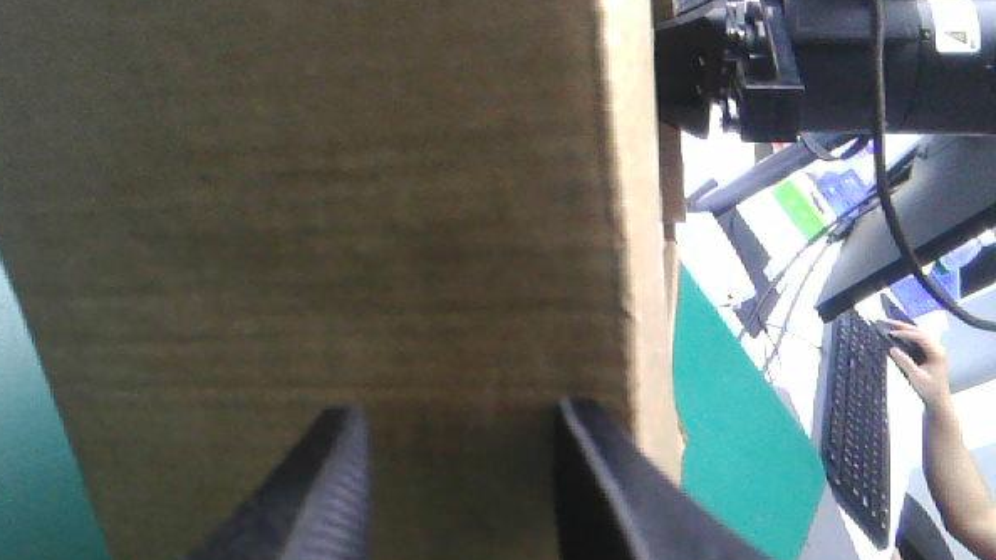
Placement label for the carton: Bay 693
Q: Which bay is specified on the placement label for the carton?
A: Bay 693
Q: How far forward is the small white-and-yellow label at (956, 27), measured from the fingertips along where the gripper points?
A: about 251 millimeters
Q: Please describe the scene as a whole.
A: A brown cardboard surface fills much of the view, with two blurred dark gripper fingers at the bottom edge and green surfaces on either side. On the right, a person's hand rests near a black keyboard on a bright work surface, alongside a dark screen-like panel and cables. Black mechanical equipment with a hanging cable occupies the upper right corner.
Q: Relative to my gripper, is the small white-and-yellow label at (956, 27) on the left or the right?
A: right
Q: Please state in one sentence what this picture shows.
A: The picture shows a close view of a brown cardboard surface in front of two dark gripper fingers, with a cluttered workspace and a person's arm visible to the right.
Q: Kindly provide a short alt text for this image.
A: Gripper fingers facing a brown cardboard surface beside a busy workstation.
Q: What's the vertical misalignment between the gripper heading and the small white-and-yellow label at (956, 27), seen in the wrist cam?
A: 34 millimeters up
